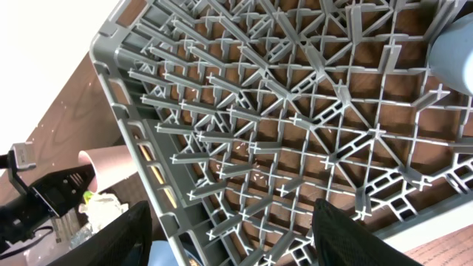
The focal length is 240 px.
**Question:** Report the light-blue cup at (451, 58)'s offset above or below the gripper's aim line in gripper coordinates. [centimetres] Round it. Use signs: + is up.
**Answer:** +4

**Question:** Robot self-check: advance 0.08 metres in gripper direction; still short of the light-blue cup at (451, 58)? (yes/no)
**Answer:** yes

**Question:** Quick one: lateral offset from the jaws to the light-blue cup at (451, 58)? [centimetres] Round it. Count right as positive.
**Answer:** +18

